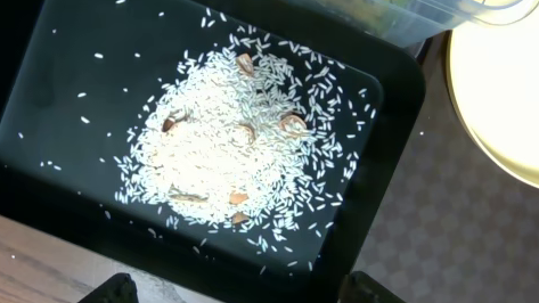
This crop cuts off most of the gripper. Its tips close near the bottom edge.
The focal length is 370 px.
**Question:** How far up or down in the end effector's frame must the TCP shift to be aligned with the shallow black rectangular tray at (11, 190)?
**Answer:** 6.1 cm down

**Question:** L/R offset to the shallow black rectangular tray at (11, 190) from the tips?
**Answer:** 15.9 cm to the left

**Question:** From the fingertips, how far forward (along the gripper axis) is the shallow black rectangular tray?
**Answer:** 15.4 cm

